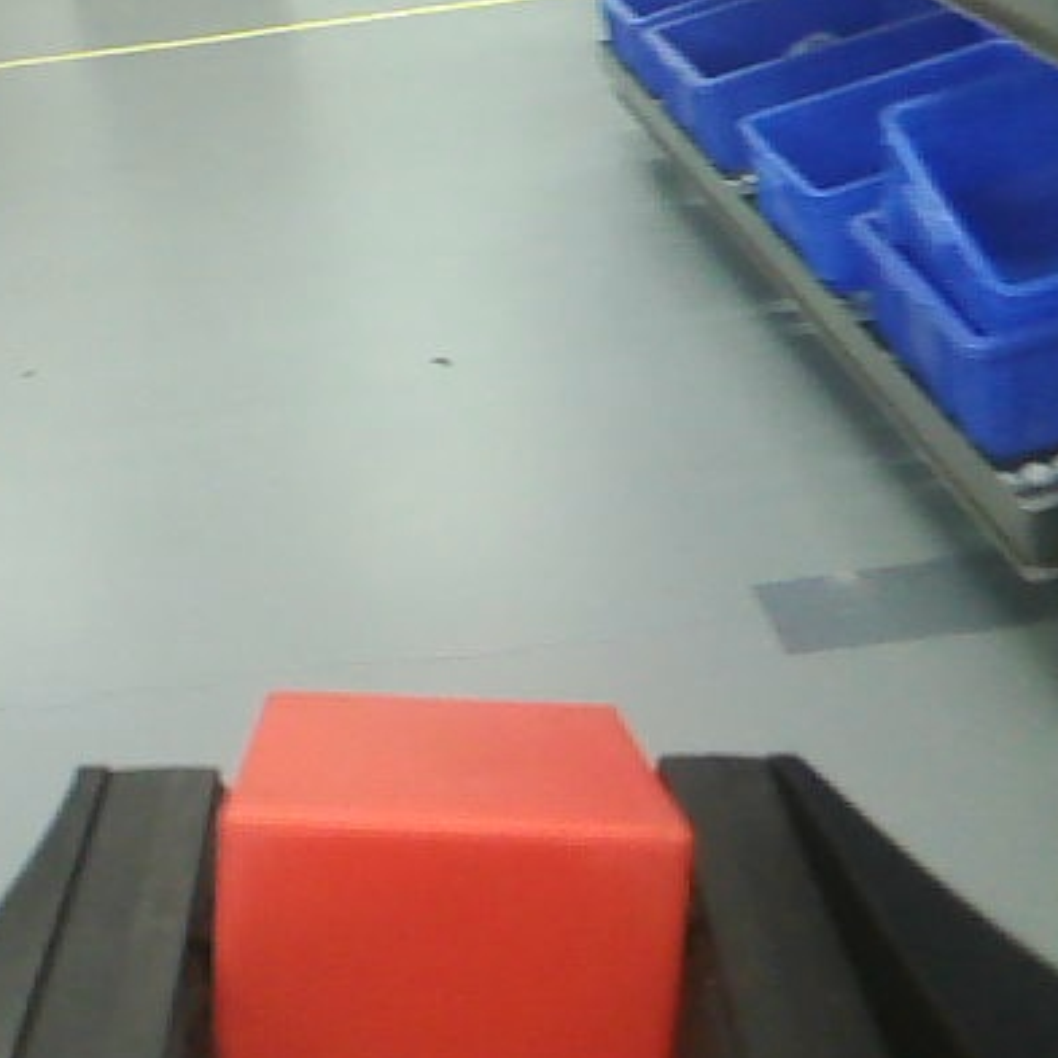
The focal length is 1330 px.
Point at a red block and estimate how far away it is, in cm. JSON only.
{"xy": [450, 919], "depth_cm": 9.6}
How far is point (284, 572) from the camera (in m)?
1.772
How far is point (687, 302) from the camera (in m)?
2.263
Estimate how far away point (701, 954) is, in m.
0.119
